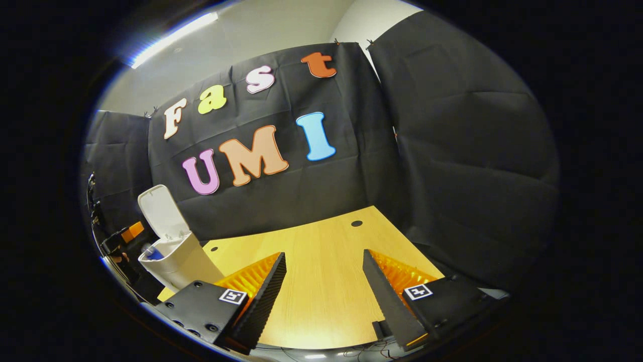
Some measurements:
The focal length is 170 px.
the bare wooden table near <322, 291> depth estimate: 14.8 in
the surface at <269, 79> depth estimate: 30.7 in
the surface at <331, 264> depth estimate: 19.1 in
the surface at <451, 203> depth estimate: 25.0 in
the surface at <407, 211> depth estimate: 38.4 in
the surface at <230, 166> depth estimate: 34.0 in
